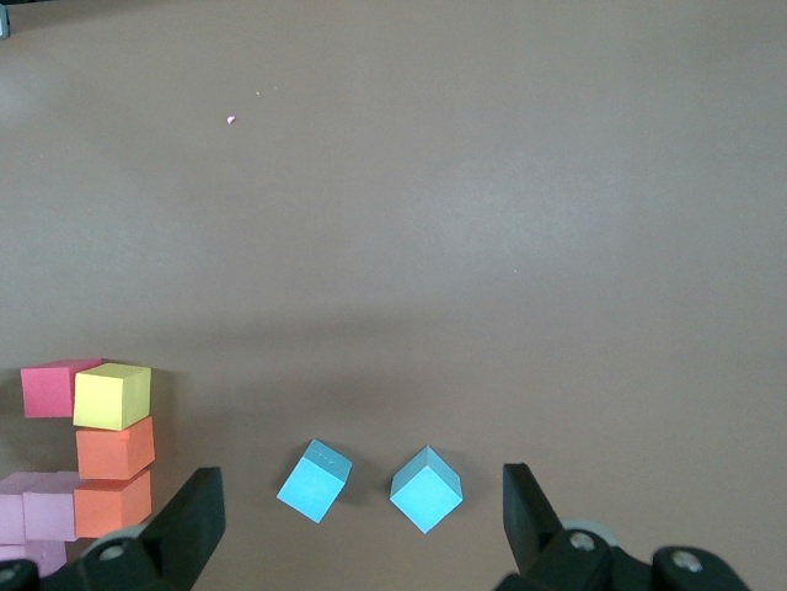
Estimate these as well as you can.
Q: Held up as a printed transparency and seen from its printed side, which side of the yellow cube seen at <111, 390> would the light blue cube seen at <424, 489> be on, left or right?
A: Right
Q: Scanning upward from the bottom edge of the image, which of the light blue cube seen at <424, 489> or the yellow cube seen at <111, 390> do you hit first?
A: The light blue cube
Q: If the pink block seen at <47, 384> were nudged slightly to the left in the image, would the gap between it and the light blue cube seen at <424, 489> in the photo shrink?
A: No
